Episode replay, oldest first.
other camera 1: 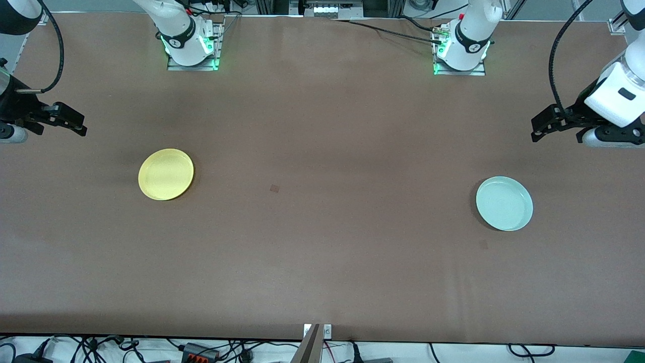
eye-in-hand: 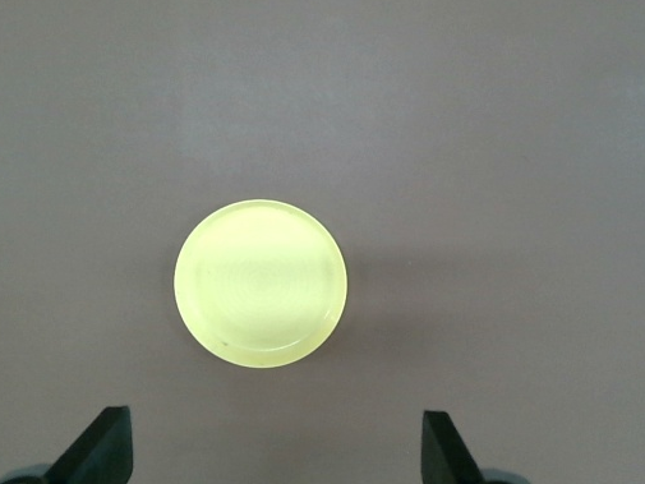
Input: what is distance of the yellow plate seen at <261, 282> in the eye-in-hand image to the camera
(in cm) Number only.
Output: 54.8
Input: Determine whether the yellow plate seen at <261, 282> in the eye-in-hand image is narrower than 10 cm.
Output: No.
